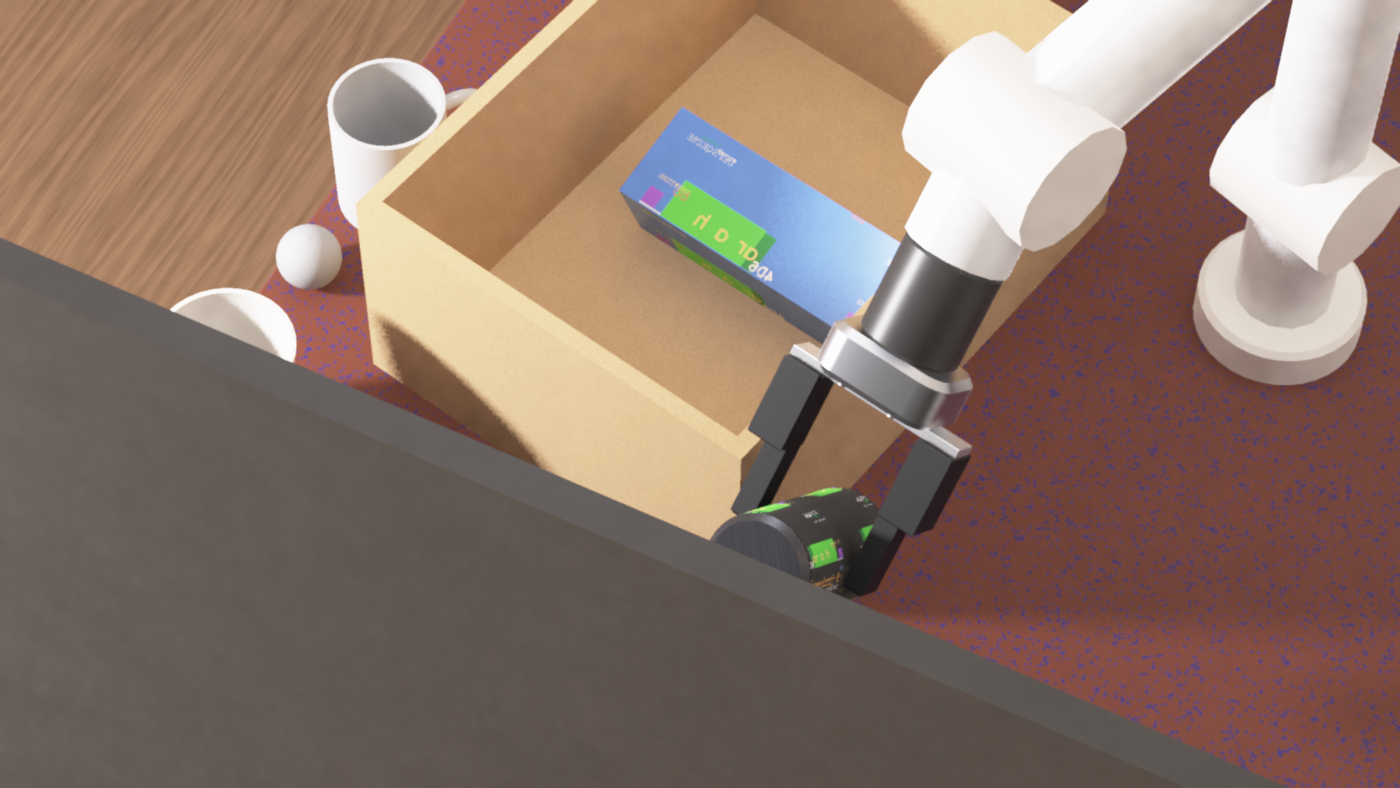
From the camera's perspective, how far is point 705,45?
2.51 metres

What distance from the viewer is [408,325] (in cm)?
231.4

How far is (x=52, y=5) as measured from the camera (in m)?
3.70

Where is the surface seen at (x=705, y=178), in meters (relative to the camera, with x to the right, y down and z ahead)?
(0.004, -0.140, 2.379)

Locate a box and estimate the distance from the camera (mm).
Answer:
(756,226), 2361 mm

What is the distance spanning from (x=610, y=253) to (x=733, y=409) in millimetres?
149

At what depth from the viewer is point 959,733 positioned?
164.2cm

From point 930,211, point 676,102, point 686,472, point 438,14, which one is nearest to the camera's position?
point 930,211

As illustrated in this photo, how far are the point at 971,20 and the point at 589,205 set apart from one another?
0.933 feet

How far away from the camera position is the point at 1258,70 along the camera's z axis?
2532 millimetres

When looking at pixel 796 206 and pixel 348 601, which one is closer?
pixel 348 601

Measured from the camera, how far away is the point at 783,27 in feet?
8.35

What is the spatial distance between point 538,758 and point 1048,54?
477 mm

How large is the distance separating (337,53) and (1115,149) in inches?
69.87

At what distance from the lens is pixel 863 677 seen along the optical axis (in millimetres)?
1643

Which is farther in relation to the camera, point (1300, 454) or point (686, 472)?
point (1300, 454)

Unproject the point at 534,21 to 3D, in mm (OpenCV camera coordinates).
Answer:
(-115, -259, 2553)

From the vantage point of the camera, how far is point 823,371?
205.5 cm
